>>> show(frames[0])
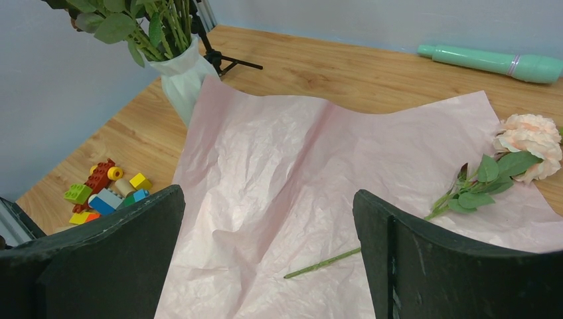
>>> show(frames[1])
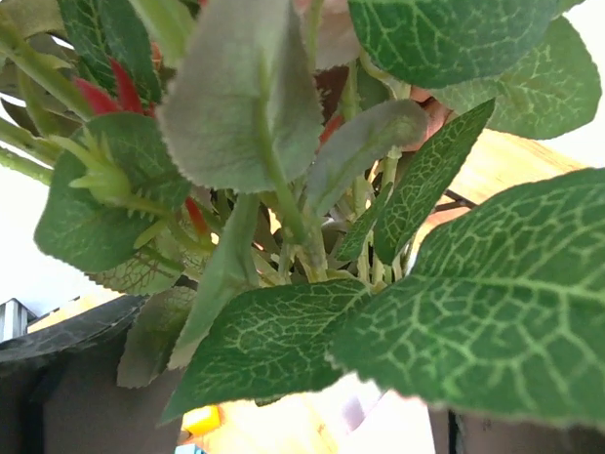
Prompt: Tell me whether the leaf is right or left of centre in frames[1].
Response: Right.

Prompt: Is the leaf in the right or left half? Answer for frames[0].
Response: Left.

